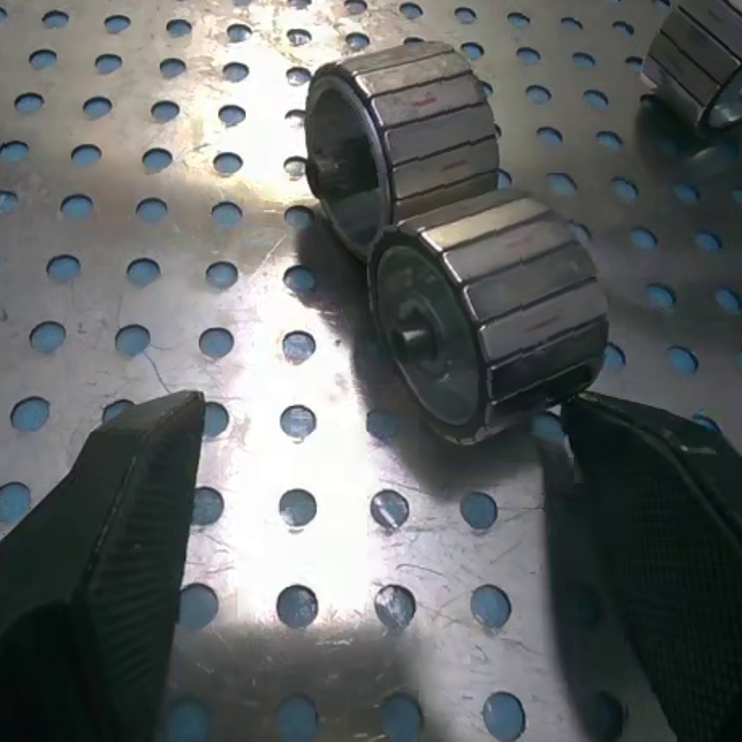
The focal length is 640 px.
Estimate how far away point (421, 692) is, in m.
0.09
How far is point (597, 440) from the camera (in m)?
0.09
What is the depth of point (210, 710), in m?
0.09
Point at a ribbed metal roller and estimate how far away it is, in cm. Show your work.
Location: (400, 123)
Opposite edges: (309, 181), (482, 87)
Apparent size = √((482 - 309)² + (181 - 87)²) = 197 px
Real size ≈ 3.7 cm
Distance = focal length · real size / apparent size = 640 · 3.7 / 197 = 12.0 cm
